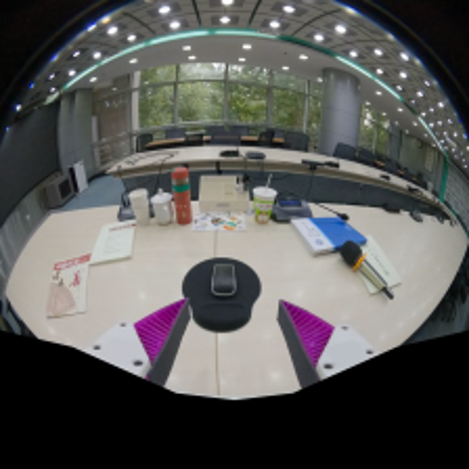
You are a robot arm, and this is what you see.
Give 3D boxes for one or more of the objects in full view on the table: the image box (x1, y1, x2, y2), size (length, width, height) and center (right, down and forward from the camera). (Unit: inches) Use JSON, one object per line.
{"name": "black mouse pad", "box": [182, 258, 262, 333], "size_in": [8.6, 8.0, 0.6], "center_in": [-1.6, 5.7, 18.2]}

